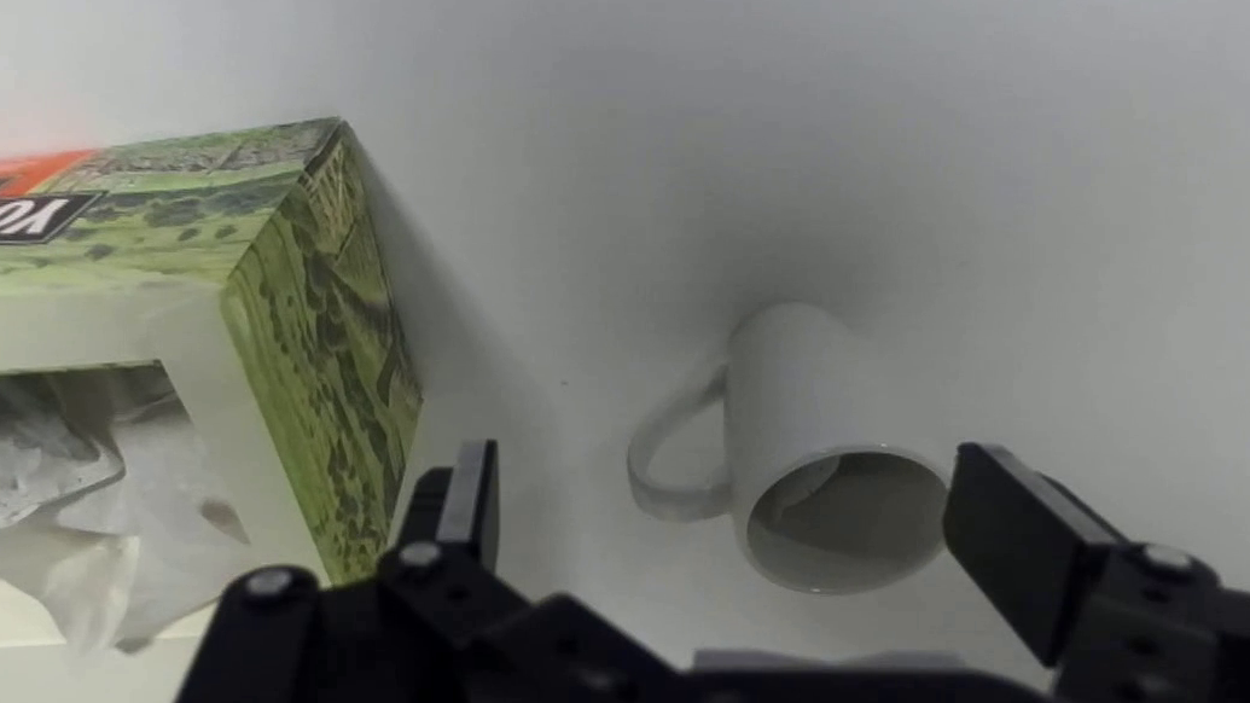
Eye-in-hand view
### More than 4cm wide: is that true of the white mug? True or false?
true

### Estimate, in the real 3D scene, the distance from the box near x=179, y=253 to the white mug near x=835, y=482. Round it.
23cm

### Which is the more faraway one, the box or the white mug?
the white mug

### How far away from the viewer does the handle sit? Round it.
29cm

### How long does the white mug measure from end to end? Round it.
10cm

